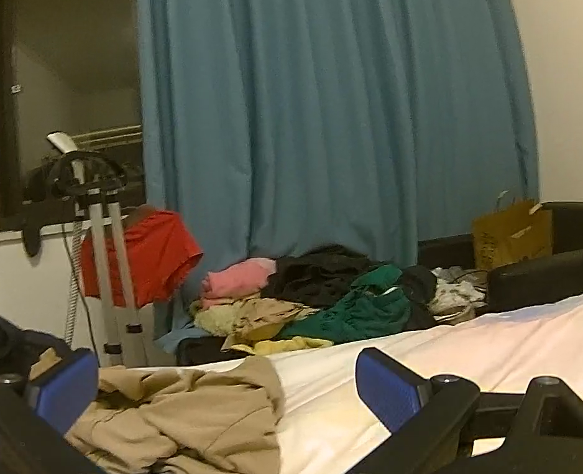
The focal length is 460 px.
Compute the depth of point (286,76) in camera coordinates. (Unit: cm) The camera is 140cm from point (286,76).
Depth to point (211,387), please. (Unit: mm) About 430mm.
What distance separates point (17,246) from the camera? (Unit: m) 1.57m from the camera.
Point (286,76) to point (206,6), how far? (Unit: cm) Around 35cm, point to point.
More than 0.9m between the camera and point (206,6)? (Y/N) Y.
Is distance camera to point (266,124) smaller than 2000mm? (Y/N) Y.
